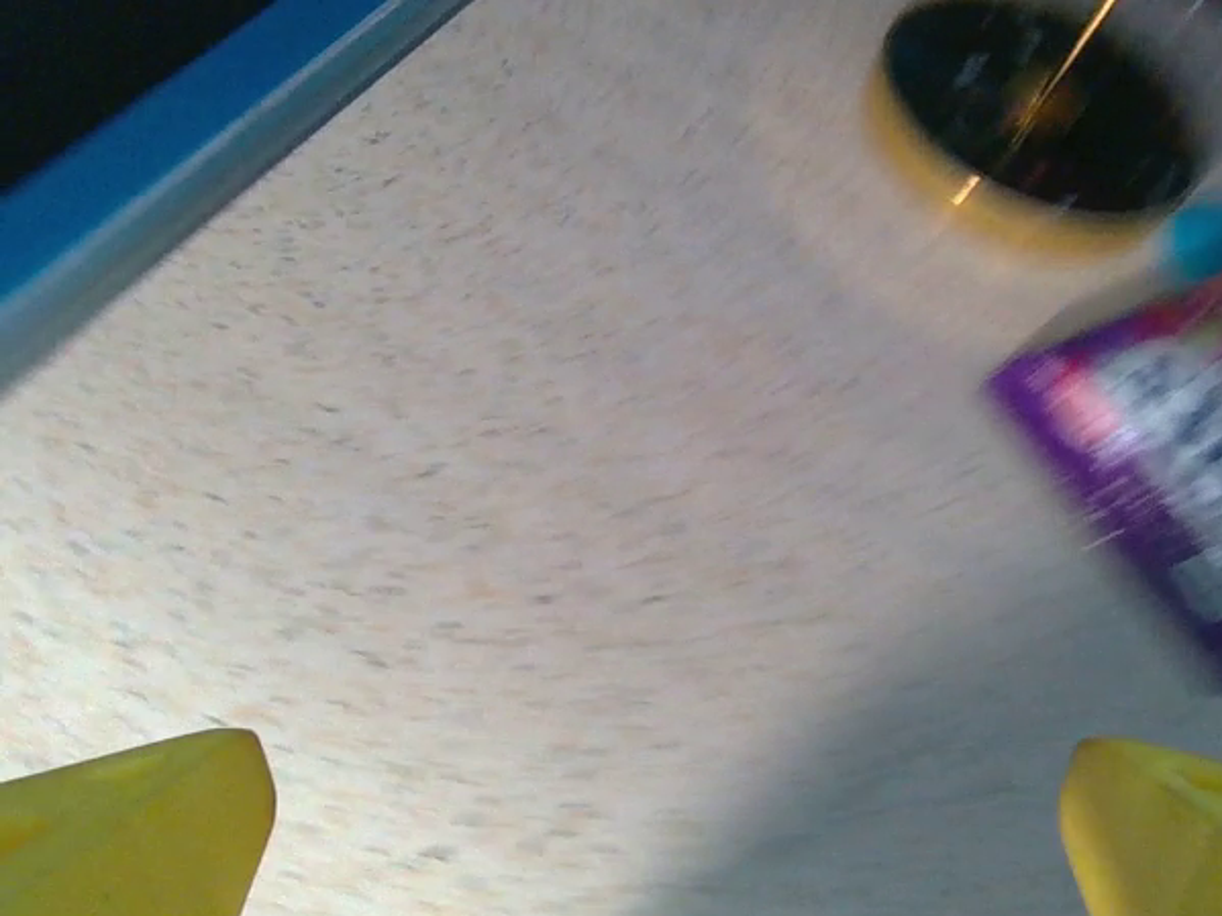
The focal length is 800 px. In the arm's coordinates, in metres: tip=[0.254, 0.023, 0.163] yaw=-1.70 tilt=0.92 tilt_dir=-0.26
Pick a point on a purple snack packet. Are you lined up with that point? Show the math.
Purple snack packet: at (1163, 413)
Where the gripper would land if lowered vertically: (575, 825)
Gap right in the picture ≈ 0.198 m
Gap up in the picture ≈ 0.137 m
Picture right, in the arm's axes = (cos(yaw), sin(yaw)) = (cos(-1.70), sin(-1.70)) = (-0.129, -0.992)
Picture up, in the arm's axes = (-sin(yaw), cos(yaw)) = (0.992, -0.129)
Move = gap right * picture right + gap up * picture up = 0.198 * (-0.129, -0.992) + 0.137 * (0.992, -0.129) = (0.110, -0.214) m
New position = tip + move = (0.254, 0.023) + (0.110, -0.214) = (0.364, -0.191) m
Distance to move = sqrt(0.110^2 + (-0.214)^2) = 0.241 m
Lined up (within 0.02 m)? 0.241 >= 0.02, so no
